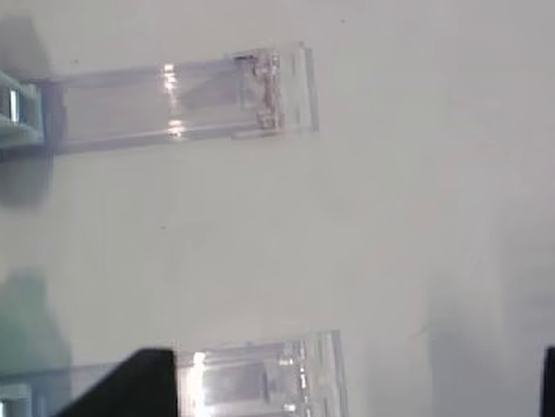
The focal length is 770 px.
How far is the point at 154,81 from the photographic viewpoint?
13.79 inches

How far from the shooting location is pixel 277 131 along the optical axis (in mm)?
338

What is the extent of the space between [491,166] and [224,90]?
0.398ft

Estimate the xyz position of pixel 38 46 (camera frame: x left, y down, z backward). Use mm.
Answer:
(105, -72, -362)

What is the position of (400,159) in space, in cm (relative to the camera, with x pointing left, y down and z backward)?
(-5.3, -2.1, -32.7)

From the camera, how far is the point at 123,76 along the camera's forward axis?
353mm

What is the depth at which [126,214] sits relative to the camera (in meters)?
0.34

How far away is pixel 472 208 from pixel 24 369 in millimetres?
200

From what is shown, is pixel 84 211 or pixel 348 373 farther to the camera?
pixel 84 211

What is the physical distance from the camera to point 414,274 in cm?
31.7

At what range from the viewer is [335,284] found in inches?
12.65

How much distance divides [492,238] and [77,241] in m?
0.18

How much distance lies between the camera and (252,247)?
329 millimetres

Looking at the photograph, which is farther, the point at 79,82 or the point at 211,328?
the point at 79,82

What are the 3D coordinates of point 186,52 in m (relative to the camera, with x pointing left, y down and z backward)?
(0.040, -0.069, -0.351)

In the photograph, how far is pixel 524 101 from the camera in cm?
32.4

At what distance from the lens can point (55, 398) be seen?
329mm

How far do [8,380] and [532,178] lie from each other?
236 millimetres
